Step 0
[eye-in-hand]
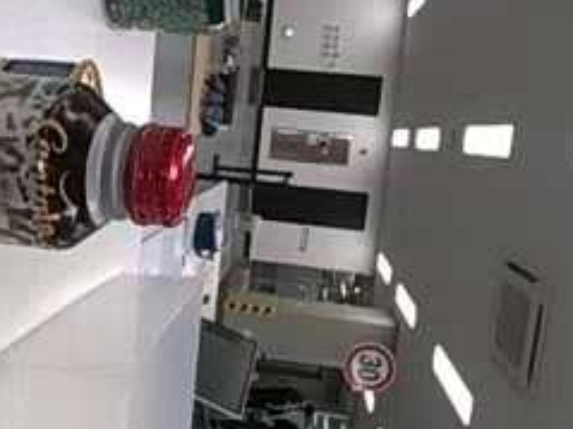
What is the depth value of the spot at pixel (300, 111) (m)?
9.82
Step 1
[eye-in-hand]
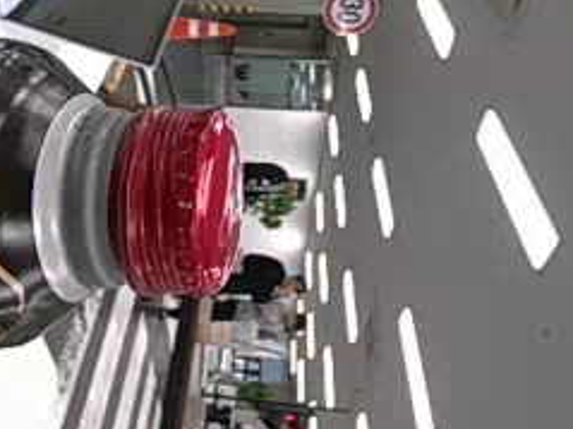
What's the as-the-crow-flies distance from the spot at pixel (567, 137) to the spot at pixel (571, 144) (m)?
0.07
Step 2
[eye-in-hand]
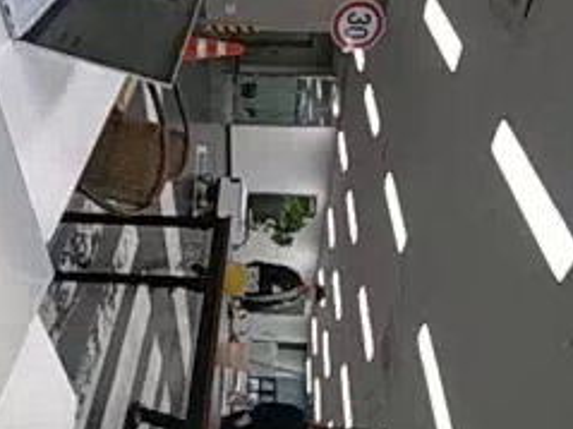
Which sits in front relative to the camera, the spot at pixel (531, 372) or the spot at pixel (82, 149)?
spot at pixel (82, 149)
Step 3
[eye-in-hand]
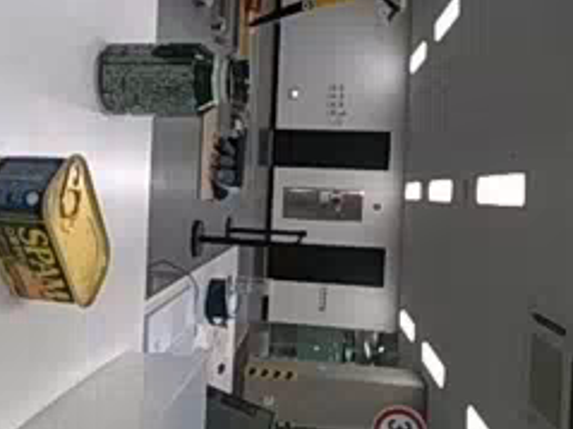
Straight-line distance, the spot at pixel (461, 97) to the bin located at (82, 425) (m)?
7.14
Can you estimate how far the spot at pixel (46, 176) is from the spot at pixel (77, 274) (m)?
0.07
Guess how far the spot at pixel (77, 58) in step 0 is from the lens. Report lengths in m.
0.38
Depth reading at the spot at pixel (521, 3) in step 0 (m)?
4.73
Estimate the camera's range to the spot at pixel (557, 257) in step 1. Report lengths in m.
2.98
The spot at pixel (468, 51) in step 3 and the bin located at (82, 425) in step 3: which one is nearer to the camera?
bin located at (82, 425) in step 3
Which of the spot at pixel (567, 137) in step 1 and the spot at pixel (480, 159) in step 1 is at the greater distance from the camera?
spot at pixel (480, 159) in step 1
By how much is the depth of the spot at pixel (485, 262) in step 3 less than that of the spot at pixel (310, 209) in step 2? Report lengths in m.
6.00
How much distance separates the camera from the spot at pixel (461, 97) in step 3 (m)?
6.88
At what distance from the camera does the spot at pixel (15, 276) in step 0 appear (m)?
0.33
